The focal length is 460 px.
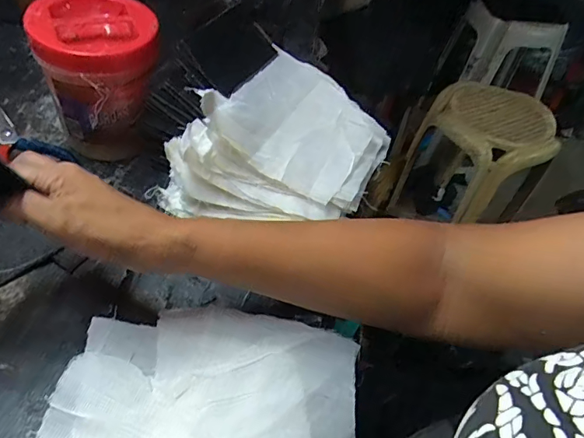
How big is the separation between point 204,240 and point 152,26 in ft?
0.813

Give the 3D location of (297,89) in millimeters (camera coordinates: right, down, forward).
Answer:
(6, -146, 518)

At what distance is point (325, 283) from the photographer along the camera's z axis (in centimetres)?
33.8

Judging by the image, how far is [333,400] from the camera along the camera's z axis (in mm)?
362

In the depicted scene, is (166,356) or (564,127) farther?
(564,127)

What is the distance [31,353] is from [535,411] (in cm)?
33.7

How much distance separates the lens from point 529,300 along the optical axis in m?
0.289

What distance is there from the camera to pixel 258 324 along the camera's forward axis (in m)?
0.373

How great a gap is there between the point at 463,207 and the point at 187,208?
1.066 metres

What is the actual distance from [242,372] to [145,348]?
0.076 metres

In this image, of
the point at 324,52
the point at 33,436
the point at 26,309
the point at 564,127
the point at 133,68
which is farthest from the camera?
the point at 564,127

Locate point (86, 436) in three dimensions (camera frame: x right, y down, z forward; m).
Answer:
(-0.139, 0.147, 0.304)

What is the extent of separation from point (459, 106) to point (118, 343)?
1.075 m

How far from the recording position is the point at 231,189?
44.0cm

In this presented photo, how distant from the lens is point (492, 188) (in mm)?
1273

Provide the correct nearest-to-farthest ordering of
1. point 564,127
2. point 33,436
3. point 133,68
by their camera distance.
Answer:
1. point 33,436
2. point 133,68
3. point 564,127

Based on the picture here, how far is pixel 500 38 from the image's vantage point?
1.361 m

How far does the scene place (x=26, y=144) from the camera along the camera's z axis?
0.491 metres

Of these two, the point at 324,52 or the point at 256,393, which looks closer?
the point at 256,393

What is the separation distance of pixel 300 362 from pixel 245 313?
0.060 meters

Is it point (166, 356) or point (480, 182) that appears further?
point (480, 182)

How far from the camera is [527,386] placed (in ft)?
0.771

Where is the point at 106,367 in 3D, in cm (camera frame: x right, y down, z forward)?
(-13.7, 10.9, 33.1)
